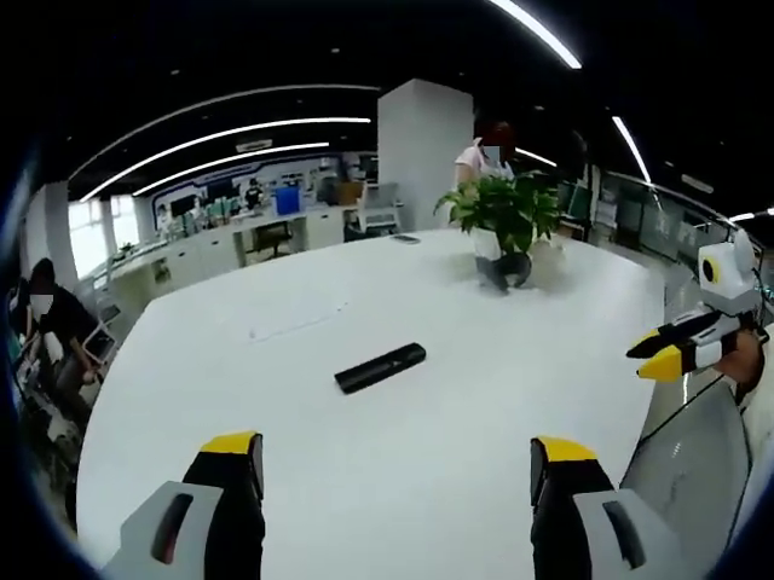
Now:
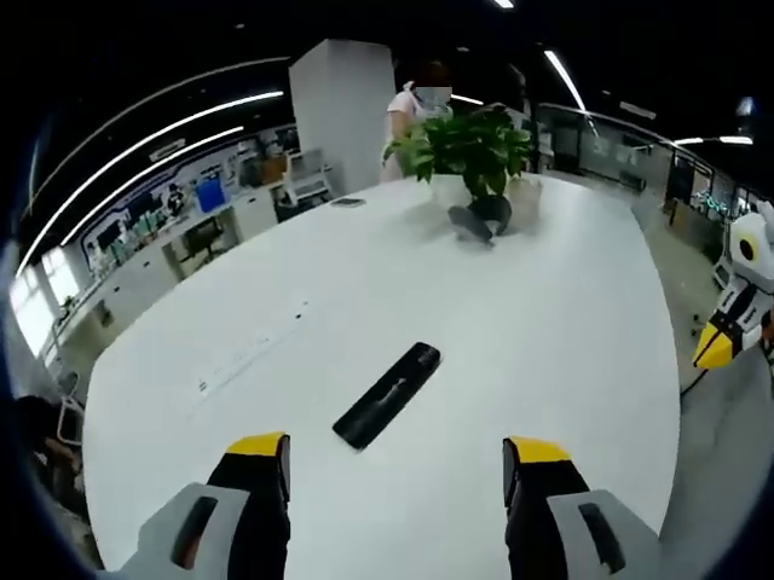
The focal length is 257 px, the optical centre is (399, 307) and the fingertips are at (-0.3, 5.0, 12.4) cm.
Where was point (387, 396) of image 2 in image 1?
[380, 368]
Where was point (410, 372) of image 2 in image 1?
[401, 359]
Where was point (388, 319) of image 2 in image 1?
[401, 326]
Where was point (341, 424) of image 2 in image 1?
[341, 376]
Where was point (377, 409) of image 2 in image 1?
[370, 374]
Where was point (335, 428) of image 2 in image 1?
[336, 376]
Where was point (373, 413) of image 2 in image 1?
[366, 376]
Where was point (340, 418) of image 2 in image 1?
[342, 372]
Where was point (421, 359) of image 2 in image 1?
[412, 354]
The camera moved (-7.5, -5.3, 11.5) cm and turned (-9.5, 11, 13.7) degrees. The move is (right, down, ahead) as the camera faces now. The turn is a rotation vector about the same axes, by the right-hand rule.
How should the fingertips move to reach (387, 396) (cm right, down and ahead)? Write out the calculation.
Same point in image 1: (380, 368)
Lens distortion: small
Without the rotation = (380, 368) rotated by (9.5, -11, -13.7) degrees = (341, 334)
Disparity in y = 334 - 396 = -62 px
Pixels from centre = 334 - 307 = 27 px
Depth = (focal length * move down - pixels from centre * move ahead) / disparity = (257 * (-5.3) - 27 * 11.5) / (-62) = (-1362.1 - 310.5) / (-62) = -1672.6 / (-62) = 27.0 cm
Right of the camera: about -1.3 cm
Down from the camera: about 9.7 cm
From the fingertips = (right, down, depth) - fingertips = (-1.3, 9.7, 27.0) - (-0.3, 5.0, 12.4) = (-1.0, 4.7, 14.6) cm
Would the fingertips close on that exact spot? no
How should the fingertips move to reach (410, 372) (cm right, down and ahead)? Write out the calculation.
Same point in image 1: (401, 359)
Lens distortion: small
Without the rotation = (401, 359) rotated by (9.5, -11, -13.7) degrees = (359, 320)
Disparity in y = 320 - 372 = -52 px
Pixels from centre = 320 - 307 = 13 px
Depth = (focal length * move down - pixels from centre * move ahead) / disparity = (257 * (-5.3) - 13 * 11.5) / (-52) = (-1362.1 - 149.5) / (-52) = -1511.6 / (-52) = 29.1 cm
Right of the camera: about 1.3 cm
Down from the camera: about 7.5 cm
From the fingertips = (right, down, depth) - fingertips = (1.3, 7.5, 29.1) - (-0.3, 5.0, 12.4) = (1.6, 2.5, 16.7) cm
Would the fingertips close on that exact spot? no
